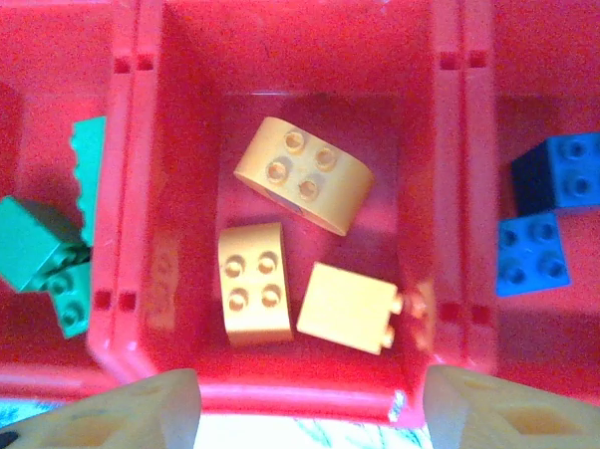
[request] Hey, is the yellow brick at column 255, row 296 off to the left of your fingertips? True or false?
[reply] true
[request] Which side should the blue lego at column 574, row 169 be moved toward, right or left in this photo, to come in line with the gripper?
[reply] left
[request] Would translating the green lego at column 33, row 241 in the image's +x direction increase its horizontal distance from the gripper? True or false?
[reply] false
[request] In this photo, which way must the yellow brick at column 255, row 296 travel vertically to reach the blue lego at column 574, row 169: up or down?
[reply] up
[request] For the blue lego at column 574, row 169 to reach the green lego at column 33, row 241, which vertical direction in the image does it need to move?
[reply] down
